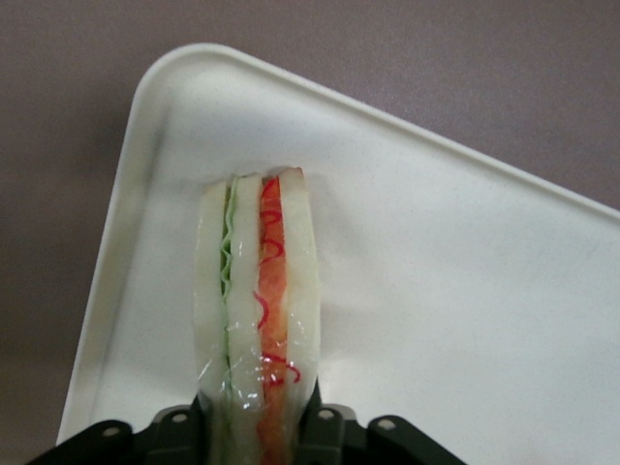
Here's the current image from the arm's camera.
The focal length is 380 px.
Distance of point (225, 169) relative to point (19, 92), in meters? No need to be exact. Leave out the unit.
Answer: 0.10
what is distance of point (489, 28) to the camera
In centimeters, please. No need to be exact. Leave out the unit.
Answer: 16
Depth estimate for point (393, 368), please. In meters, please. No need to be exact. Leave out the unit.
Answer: 0.21
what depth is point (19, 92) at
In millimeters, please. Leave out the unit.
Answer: 167
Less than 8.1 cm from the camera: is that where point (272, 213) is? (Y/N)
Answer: N
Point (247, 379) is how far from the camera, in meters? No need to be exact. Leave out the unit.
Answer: 0.12
